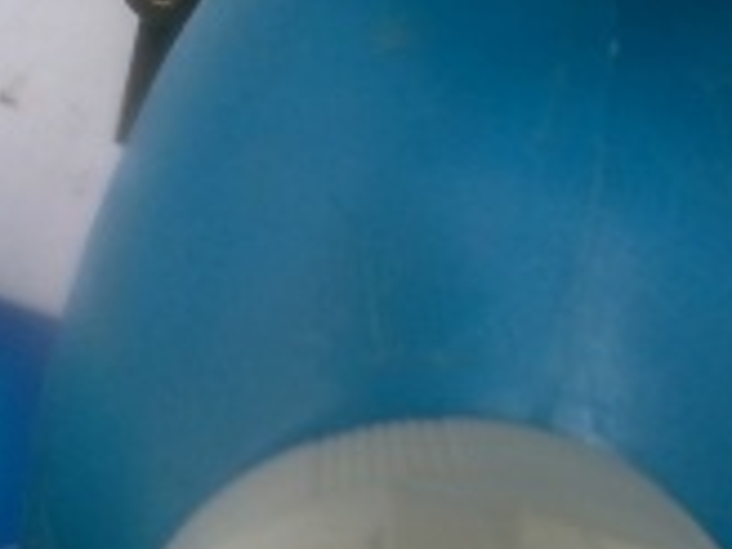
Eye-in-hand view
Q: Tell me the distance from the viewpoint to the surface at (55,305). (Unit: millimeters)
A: 364 mm
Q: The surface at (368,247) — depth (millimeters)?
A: 65 mm
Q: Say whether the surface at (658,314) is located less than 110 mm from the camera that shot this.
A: yep
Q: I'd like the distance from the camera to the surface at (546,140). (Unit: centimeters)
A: 7 cm
